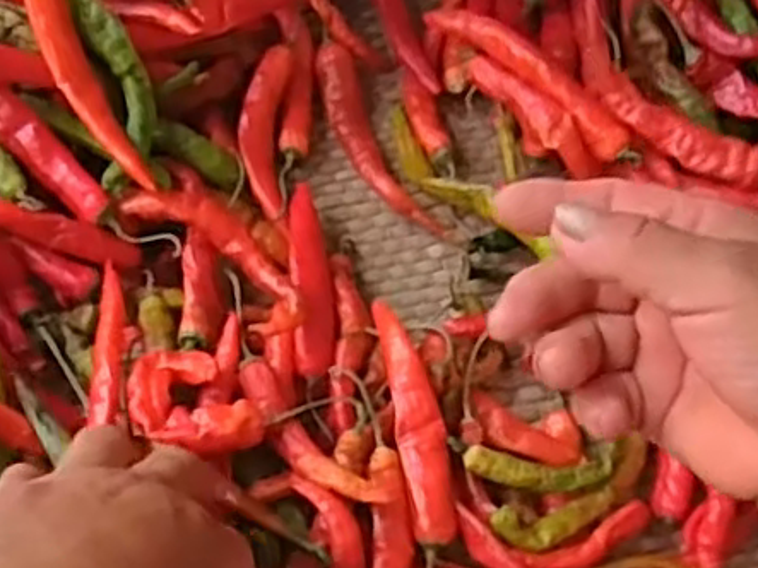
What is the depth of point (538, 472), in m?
0.397
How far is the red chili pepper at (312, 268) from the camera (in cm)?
44.0
